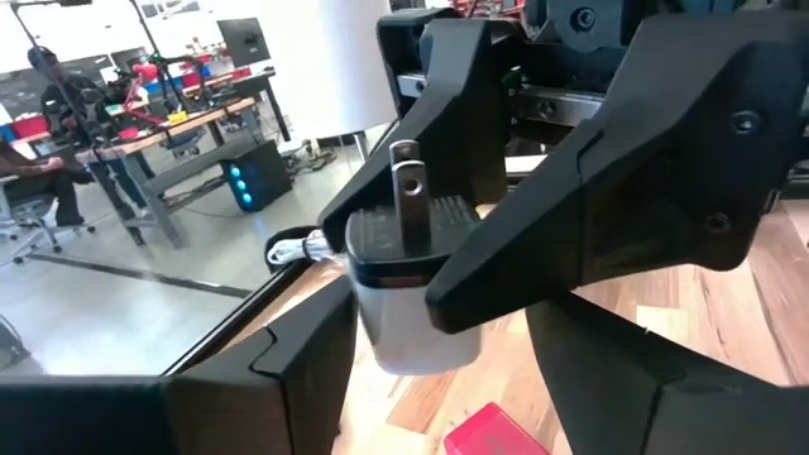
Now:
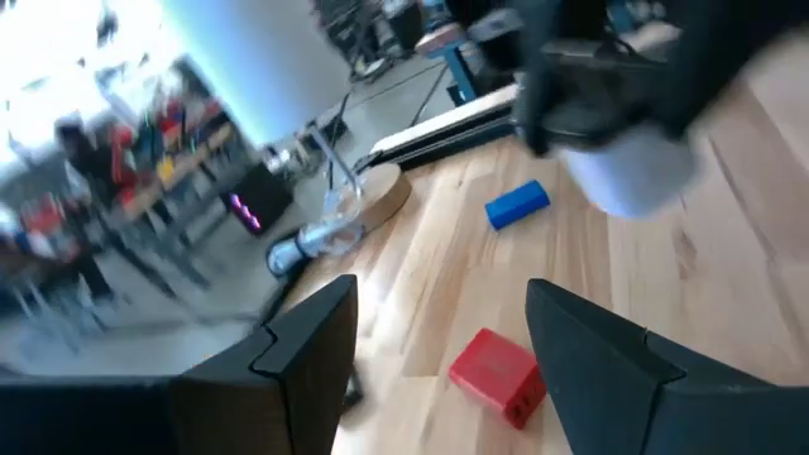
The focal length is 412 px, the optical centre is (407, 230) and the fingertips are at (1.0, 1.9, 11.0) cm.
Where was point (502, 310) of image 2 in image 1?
[508, 383]
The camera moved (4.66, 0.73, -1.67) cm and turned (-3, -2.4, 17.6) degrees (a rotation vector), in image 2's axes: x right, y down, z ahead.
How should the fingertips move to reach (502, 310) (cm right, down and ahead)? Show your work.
In image 1: (508, 383)
Lens distortion: small
Without the rotation = (508, 383) rotated by (3, 2.4, -17.6) degrees = (563, 321)
Parallax in x = 563 − 502 = 61 px
Pixels from centre = 563 − 407 = 156 px
Depth = (focal length × move right − pixels from centre × move ahead) / parallax = (412 × 4.66 − 156 × (-1.67)) / 61 = (1919.92 − (-260.52)) / 61 = 2180.44 / 61 = 35.7 cm
Right of the camera = (x − centre x) × depth / focal length = (502 − 407) × 35.7 / 412 = 8.2 cm
Down from the camera = (y − centre y) × depth / focal length = (310 − 230) × 35.7 / 412 = 6.9 cm
Offset = (right, down, depth) − fingertips = (8.2, 6.9, 35.7) − (1.0, 1.9, 11.0) = (7.2, 5.0, 24.7) cm
Between the fingers? no
